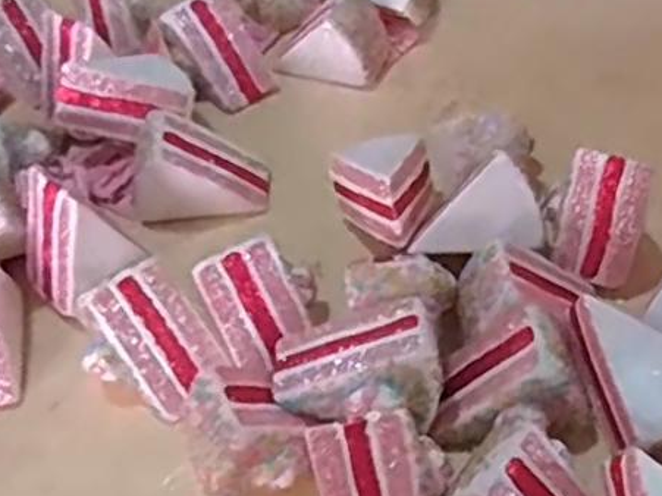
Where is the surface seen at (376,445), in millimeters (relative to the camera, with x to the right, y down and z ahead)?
(23, 97, 432)

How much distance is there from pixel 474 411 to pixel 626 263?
161 mm

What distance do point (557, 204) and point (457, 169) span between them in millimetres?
82

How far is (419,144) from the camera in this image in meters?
0.622

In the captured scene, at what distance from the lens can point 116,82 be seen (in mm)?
688

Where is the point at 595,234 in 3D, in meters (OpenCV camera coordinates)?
(0.172, -0.009, 0.555)

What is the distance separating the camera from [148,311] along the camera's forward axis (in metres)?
0.552

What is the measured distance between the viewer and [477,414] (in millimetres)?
493

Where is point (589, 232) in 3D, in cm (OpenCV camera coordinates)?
(16.8, -1.0, 55.8)

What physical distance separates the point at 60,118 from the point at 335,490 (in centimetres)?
38.7

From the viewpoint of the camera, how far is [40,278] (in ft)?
2.000

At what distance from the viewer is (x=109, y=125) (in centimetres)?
70.6

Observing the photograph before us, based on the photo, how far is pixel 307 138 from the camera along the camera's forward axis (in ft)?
2.370

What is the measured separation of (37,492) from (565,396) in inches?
12.25

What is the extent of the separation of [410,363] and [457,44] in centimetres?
42.8

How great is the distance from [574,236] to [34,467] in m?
0.360

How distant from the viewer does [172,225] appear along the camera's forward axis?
2.209 feet

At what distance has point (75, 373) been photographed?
597 millimetres
